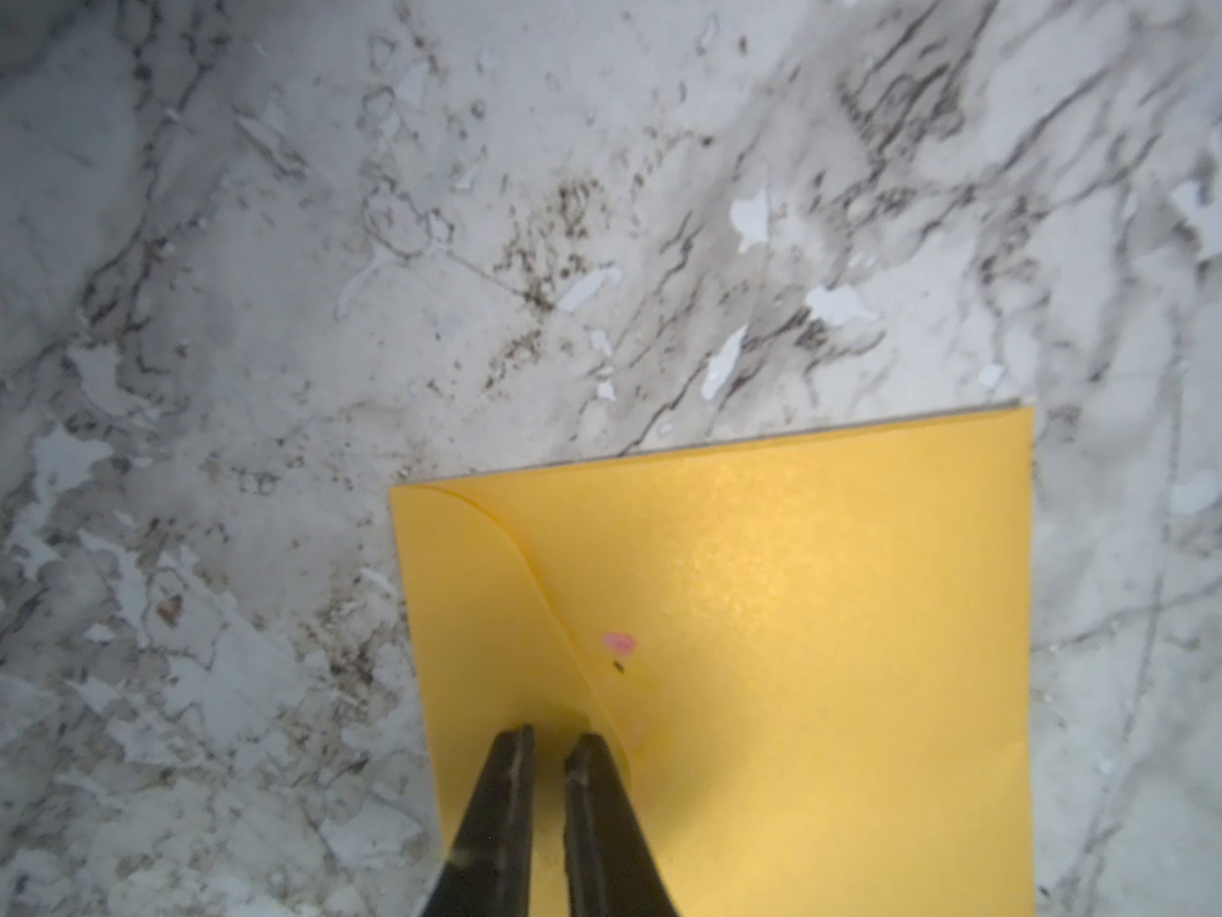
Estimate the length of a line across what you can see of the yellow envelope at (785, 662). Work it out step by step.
True size ≈ 10.8 cm
Edges: (416, 664), (1027, 662)
Size in pixels = sqrt((1027 - 416)^2 + (664 - 662)^2) = 611 px
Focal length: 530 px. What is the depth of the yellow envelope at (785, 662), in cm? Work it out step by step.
Depth = focal length * true size / size in pixels = 530 * 10.8 / 611 = 9.4 cm
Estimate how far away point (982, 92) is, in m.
0.08
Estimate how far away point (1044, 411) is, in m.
0.09
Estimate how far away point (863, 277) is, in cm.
8.6
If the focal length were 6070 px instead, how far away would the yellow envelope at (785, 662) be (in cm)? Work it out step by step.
Depth = focal length * true size / size in pixels = 6070 * 10.8 / 611 = 107.3 cm
